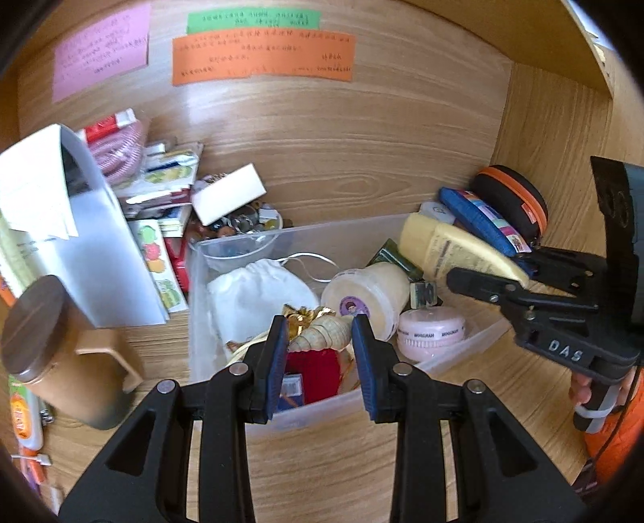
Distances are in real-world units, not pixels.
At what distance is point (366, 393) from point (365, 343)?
0.073ft

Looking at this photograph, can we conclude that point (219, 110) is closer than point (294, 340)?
No

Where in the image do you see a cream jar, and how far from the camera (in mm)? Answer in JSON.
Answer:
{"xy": [366, 293], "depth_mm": 181}

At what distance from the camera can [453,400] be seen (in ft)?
0.211

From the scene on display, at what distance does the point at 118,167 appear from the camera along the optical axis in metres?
0.144

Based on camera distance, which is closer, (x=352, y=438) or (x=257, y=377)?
(x=257, y=377)

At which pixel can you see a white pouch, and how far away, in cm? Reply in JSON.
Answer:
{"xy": [257, 293], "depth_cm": 19.8}

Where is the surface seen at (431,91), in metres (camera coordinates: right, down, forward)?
(0.158, -0.244, 0.270)

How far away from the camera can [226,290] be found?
0.184 m

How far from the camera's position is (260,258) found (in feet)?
0.761

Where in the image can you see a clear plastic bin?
(305, 233)

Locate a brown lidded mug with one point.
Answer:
(60, 350)

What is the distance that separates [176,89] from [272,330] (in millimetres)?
268

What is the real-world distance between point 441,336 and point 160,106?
1.157ft

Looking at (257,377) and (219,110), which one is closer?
(257,377)

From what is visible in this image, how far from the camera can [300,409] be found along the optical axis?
0.357 feet

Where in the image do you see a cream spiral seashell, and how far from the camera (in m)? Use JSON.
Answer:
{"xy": [322, 331], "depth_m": 0.119}

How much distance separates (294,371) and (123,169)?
0.694 feet

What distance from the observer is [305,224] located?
354 mm

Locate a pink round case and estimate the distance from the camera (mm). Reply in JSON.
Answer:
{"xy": [430, 329], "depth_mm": 169}

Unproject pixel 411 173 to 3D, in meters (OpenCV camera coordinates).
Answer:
(0.144, -0.138, 0.358)

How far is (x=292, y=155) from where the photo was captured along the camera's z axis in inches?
11.30

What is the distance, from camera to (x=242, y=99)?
223 millimetres
